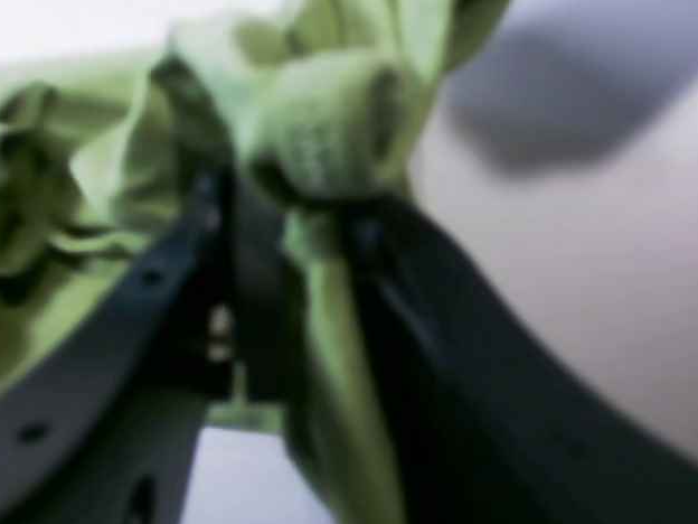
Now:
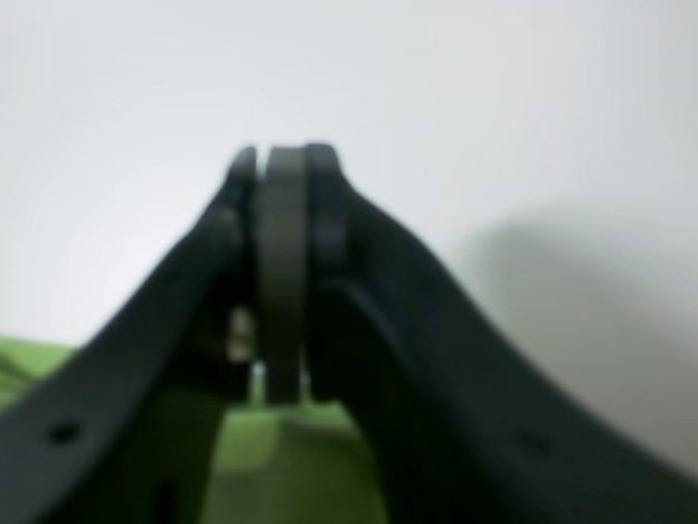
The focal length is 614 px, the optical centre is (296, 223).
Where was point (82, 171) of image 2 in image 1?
out of view
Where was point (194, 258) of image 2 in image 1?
on the gripper
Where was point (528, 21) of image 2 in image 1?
out of view
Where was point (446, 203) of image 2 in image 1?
out of view
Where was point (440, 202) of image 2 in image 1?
out of view
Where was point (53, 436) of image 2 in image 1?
on the gripper
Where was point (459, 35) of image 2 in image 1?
out of view
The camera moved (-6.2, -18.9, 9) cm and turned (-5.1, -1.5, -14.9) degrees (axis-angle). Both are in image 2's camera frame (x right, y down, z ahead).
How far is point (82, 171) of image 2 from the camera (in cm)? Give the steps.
Same point in image 1: out of view, so can't triangulate
Depth ≈ 21.3 cm
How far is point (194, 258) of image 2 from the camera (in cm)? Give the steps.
Same point in image 1: it moves with the camera, so can't triangulate
Depth ≈ 8.8 cm
